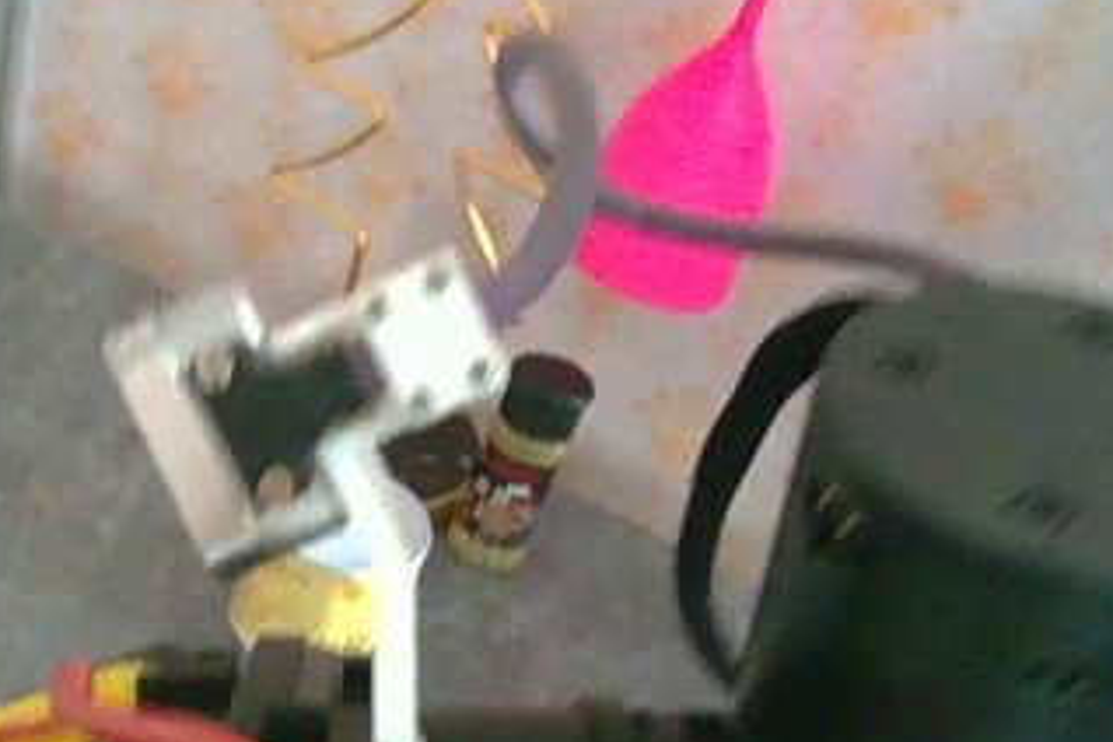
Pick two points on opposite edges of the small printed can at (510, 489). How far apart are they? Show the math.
Actual span ≈ 10.7 cm
Edges: (483, 563), (561, 357)
Apparent span = √((561 - 483)² + (563 - 357)²) = 220 px
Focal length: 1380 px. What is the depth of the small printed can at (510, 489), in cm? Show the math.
Depth = focal length · actual span / apparent span = 1380 · 10.7 / 220 = 67.1 cm
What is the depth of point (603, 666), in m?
0.640
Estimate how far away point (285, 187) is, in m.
0.811
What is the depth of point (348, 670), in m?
0.206
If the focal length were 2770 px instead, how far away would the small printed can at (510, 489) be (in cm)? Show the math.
Depth = focal length · actual span / apparent span = 2770 · 10.7 / 220 = 134.7 cm
